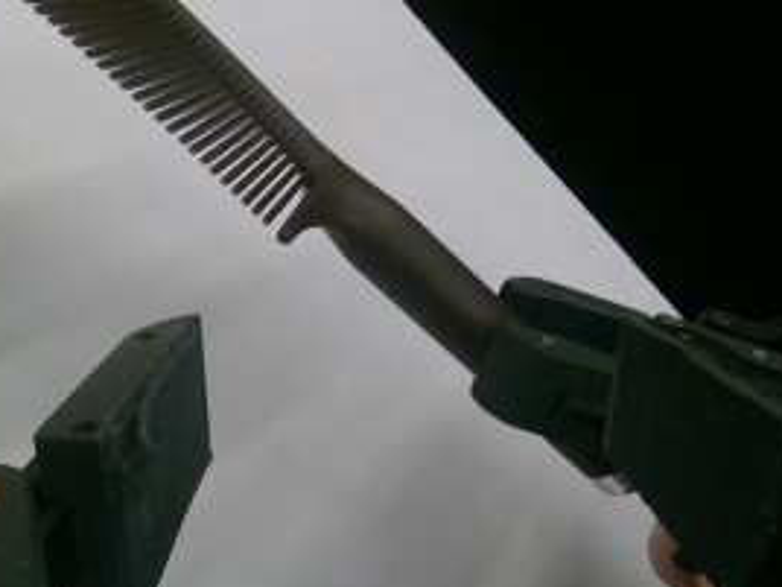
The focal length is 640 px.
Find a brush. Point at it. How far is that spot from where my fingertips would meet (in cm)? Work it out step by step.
Where the fingertips would meet: at (401, 362), depth ≈ 11.2 cm
Brush: at (144, 39), depth ≈ 12.9 cm
Forward = object depth - fingertip depth = 12.9 - 11.2 = 1.7 cm
Right of the fingertips ≈ -5.1 cm
Down from the fingertips ≈ -6.6 cm
Straight-line distance = √(forward² + right² + down²) = √(1.7² + (-5.1)² + (-6.6)²) = 8.5 cm
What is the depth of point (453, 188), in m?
0.343
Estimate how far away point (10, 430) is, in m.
0.173
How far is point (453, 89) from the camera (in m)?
0.393
